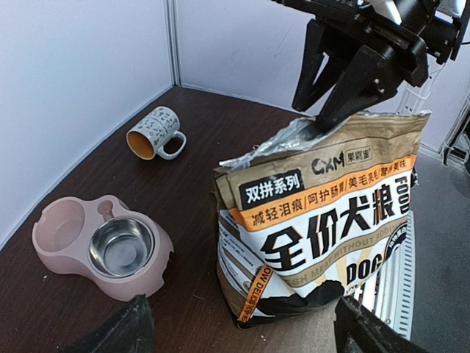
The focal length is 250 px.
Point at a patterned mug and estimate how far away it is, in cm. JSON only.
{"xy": [147, 139], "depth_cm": 52.0}
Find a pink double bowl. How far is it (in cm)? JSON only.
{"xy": [103, 242], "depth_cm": 38.7}
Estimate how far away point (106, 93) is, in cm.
61.7
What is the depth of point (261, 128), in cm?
67.9
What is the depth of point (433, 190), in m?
0.537
